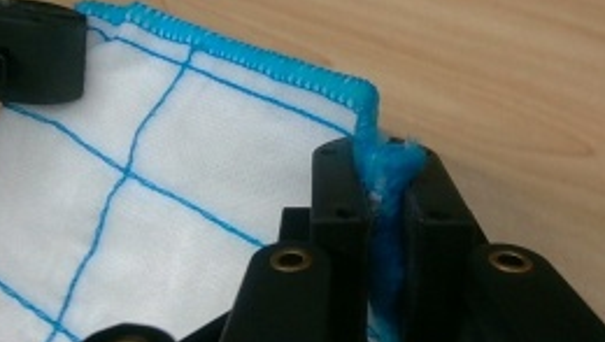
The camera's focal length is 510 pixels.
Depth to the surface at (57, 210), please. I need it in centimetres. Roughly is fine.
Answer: I'd say 17 cm.
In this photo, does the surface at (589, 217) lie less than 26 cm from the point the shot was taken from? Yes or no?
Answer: Yes
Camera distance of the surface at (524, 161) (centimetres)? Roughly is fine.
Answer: Maybe 16 cm.
